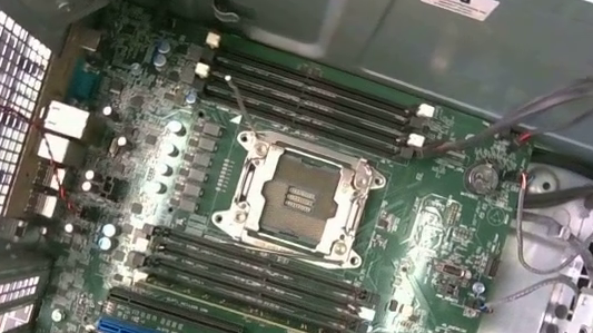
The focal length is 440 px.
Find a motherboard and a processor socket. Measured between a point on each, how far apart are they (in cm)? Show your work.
Motherboard: pixel (253, 213), depth ≈ 28.6 cm
Processor socket: pixel (299, 198), depth ≈ 29.0 cm
Difference across the image ≈ 3.2 cm
Depth difference = 29.0 - 28.6 = 0.4 cm
Distance = √(difference across the image² + depth difference²) = √(3.2² + 0.4²) = 3.2 cm
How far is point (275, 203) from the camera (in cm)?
28.9
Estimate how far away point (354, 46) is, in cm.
26.0
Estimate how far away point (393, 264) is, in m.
0.295
